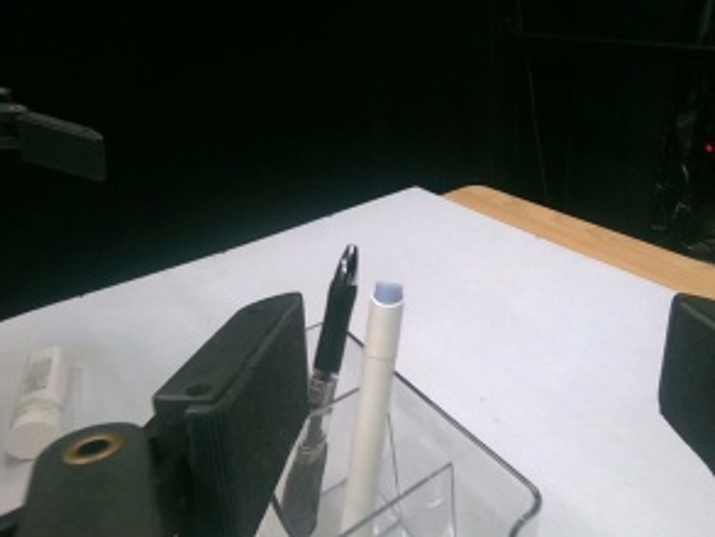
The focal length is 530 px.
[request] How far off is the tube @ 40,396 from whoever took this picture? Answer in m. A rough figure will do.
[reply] Approx. 0.32 m
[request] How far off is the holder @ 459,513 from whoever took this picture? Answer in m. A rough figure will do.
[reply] Approx. 0.19 m
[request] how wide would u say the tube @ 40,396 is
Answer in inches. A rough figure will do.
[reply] Approx. 1 in
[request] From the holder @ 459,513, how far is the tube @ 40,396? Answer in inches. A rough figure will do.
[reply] Approx. 11 in
